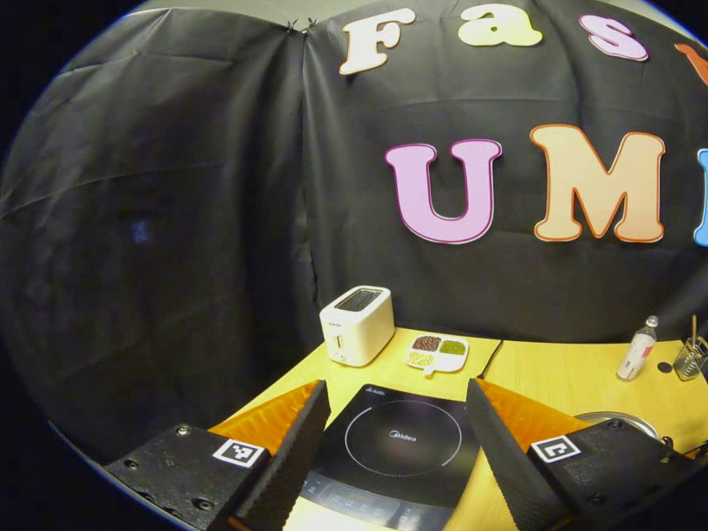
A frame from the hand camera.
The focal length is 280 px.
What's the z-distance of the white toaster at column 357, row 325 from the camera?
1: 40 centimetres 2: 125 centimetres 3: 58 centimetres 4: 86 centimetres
3
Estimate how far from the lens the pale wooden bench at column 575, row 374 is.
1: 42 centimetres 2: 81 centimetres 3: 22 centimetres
1
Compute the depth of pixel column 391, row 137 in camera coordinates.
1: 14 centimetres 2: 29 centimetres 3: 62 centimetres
3
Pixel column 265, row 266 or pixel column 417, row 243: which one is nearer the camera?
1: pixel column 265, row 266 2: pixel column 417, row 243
2
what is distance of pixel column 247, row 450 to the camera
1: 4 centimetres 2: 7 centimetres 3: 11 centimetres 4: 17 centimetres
2
